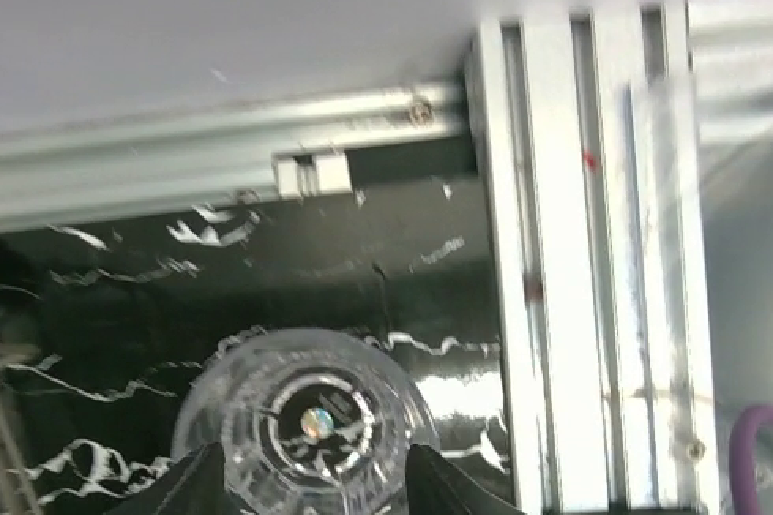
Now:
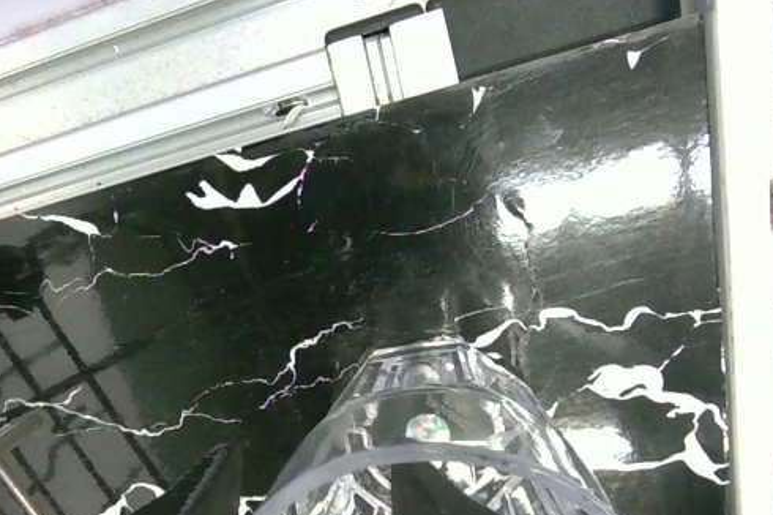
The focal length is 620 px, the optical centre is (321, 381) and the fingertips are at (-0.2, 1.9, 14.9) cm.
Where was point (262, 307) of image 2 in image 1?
[207, 311]
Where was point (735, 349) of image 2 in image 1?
[511, 379]
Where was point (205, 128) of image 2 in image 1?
[189, 196]
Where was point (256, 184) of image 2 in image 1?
[218, 231]
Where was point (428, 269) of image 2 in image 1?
[321, 298]
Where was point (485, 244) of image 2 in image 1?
[358, 286]
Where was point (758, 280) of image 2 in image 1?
[521, 334]
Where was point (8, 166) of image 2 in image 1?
[47, 199]
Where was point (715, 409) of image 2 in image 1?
[499, 417]
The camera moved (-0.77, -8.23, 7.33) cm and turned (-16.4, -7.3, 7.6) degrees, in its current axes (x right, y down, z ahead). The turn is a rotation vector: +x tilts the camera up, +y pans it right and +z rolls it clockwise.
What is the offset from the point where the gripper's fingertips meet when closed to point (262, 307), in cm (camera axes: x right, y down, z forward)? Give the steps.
Match in image 1: (207, 311)
Lens distortion: small
Without the rotation = (207, 311) rotated by (16.4, 7.3, -7.6) degrees = (261, 135)
Shift in y = 135 − 307 = -172 px
Pixels from centre = 135 − 381 = -246 px
Depth = (focal length × move down − pixels from centre × move ahead) / shift = (620 × (-8.23) − (-246) × 7.33) / (-172) = (-5102.6 − (-1803.18)) / (-172) = -3299.42 / (-172) = 19.2 cm
Right of the camera = (x − centre x) × depth / focal length = (262 − 321) × 19.2 / 620 = -1.8 cm
Down from the camera = (y − centre y) × depth / focal length = (307 − 381) × 19.2 / 620 = -2.3 cm
Offset = (right, down, depth) − fingertips = (-1.8, -2.3, 19.2) − (-0.2, 1.9, 14.9) = (-1.6, -4.2, 4.3) cm
If I closed now, would that point be between the fingertips? no
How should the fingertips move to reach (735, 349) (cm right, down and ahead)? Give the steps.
Match in image 1: (511, 379)
Lens distortion: small
Without the rotation = (511, 379) rotated by (16.4, 7.3, -7.6) degrees = (599, 158)
Shift in y = 158 − 349 = -191 px
Pixels from centre = 158 − 381 = -223 px
Depth = (focal length × move down − pixels from centre × move ahead) / shift = (620 × (-8.23) − (-223) × 7.33) / (-191) = (-5102.6 − (-1634.59)) / (-191) = -3468.01 / (-191) = 18.2 cm
Right of the camera ≈ 12.3 cm
Down from the camera ≈ -0.9 cm
Offset = (right, down, depth) − fingertips = (12.3, -0.9, 18.2) − (-0.2, 1.9, 14.9) = (12.5, -2.8, 3.3) cm
If I closed now, would that point be between the fingertips? no
